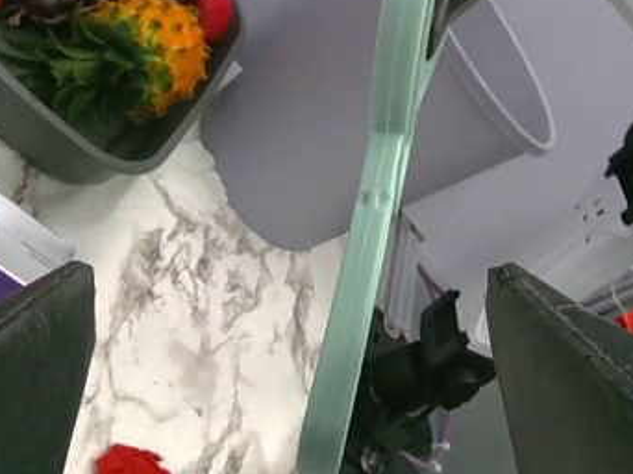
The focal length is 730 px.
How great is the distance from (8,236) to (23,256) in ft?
0.049

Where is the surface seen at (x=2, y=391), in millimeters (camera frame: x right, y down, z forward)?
(-45, 22, 106)

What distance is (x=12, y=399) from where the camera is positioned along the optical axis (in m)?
0.109

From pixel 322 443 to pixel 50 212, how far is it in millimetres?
394

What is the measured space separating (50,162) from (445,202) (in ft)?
1.893

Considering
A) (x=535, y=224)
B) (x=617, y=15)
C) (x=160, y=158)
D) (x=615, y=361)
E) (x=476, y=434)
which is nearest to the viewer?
(x=615, y=361)

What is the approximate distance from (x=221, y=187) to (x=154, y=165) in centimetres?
16.6

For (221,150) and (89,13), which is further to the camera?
(221,150)

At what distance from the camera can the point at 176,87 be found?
0.579 metres

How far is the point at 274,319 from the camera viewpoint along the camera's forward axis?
0.680m

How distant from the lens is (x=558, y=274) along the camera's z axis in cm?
57.6

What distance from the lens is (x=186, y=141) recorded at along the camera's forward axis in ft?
2.259

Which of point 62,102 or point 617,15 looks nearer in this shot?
point 62,102

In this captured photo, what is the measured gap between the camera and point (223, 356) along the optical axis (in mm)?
605

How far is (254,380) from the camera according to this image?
2.035 feet

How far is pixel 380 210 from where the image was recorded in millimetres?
193

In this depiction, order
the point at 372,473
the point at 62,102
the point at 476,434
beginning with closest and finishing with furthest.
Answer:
the point at 62,102 → the point at 372,473 → the point at 476,434

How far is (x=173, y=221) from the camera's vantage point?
2.053ft

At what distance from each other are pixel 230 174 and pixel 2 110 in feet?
0.814

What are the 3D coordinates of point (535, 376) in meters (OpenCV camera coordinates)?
(0.036, 0.023, 0.120)

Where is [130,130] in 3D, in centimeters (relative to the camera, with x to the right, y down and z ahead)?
(-15.1, -8.7, 58.5)

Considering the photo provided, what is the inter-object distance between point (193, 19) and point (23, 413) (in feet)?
1.724

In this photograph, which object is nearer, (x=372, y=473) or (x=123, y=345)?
(x=123, y=345)
